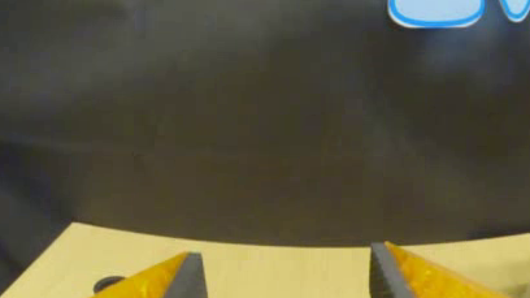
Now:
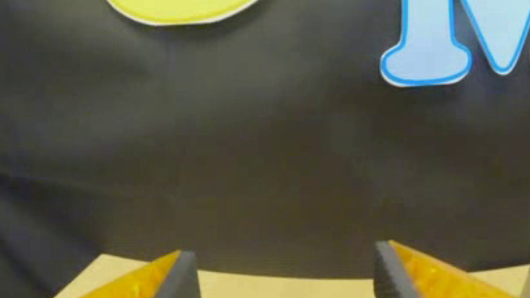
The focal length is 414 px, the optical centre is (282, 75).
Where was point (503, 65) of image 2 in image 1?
[516, 11]
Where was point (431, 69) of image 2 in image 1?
[443, 10]
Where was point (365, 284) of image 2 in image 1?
[363, 251]
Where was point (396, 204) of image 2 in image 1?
[400, 162]
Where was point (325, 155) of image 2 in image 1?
[323, 105]
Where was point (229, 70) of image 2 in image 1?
[217, 9]
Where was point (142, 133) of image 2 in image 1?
[117, 82]
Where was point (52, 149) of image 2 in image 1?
[18, 104]
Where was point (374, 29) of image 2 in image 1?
out of view
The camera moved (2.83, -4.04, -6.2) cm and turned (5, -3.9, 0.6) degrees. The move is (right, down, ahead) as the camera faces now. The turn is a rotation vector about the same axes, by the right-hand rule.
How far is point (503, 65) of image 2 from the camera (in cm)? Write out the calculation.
Match in image 1: (516, 11)
Lens distortion: too large to triangulate
Depth by eye: about 52.8 cm
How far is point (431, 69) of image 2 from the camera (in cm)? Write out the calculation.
Match in image 1: (443, 10)
Lens distortion: too large to triangulate
Depth by eye: about 53.8 cm
